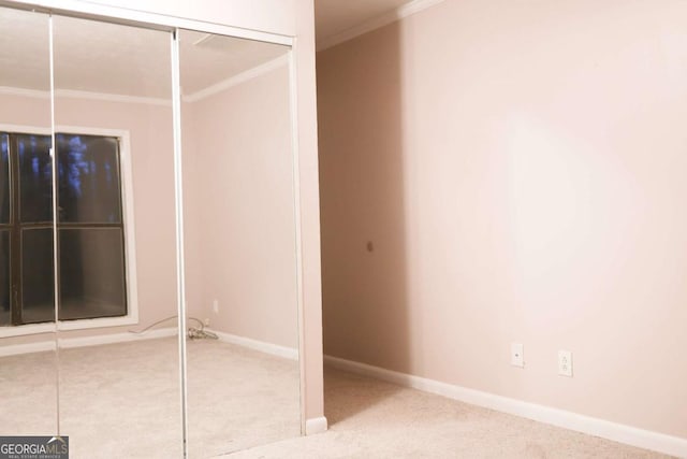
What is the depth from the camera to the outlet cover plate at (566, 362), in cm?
328.8
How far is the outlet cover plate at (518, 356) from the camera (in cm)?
351.8
